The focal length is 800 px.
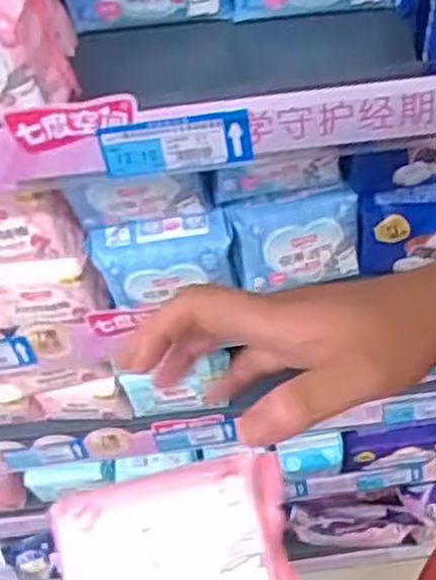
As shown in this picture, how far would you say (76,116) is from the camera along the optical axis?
53.5 centimetres

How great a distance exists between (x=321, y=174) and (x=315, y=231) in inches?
1.90

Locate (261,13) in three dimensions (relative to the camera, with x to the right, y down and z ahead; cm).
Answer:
(3.2, -18.9, 56.8)

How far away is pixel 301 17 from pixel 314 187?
0.156 meters

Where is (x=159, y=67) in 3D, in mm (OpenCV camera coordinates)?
(-41, -164, 619)

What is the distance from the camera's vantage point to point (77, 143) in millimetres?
550

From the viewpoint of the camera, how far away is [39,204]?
25.25 inches

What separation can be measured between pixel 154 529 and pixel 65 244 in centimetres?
35.0

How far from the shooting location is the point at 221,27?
1.914ft

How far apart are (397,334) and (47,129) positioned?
289 mm

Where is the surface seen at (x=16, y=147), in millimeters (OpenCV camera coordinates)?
(-130, -92, 548)

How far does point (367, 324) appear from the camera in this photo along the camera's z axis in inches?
14.49

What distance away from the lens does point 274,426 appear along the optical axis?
34.8cm

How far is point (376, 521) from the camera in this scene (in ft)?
3.986

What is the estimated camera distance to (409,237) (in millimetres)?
685

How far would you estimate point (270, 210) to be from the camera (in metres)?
0.687

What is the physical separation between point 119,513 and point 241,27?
14.07 inches
